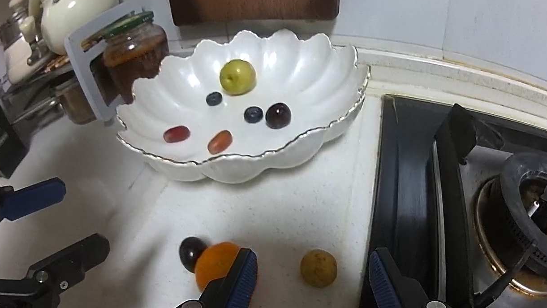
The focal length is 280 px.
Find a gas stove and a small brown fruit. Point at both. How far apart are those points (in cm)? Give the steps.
Gas stove: pixel (532, 203), depth: about 17.3 cm
Small brown fruit: pixel (318, 267), depth: about 17.8 cm
Difference across the image: about 18.0 cm
Depth difference = 17.8 - 17.3 = 0.5 cm
Straight-line distance = sqrt(difference across the image^2 + depth difference^2) = sqrt(18.0^2 + 0.5^2) = 18.0 cm
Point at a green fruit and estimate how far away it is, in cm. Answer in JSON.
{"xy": [237, 76], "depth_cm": 32.5}
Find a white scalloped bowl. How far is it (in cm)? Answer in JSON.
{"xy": [322, 69], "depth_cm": 34.4}
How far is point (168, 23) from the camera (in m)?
0.391
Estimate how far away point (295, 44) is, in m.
0.361
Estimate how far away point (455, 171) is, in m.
0.192
